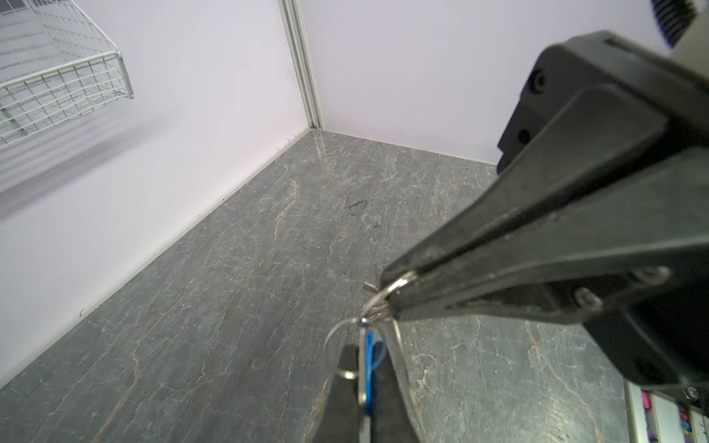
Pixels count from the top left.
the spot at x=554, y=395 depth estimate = 11 inches
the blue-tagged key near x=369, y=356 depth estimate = 3 inches
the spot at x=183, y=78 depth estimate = 19 inches
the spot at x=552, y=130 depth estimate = 3 inches
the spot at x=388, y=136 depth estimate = 28 inches
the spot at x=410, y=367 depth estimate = 12 inches
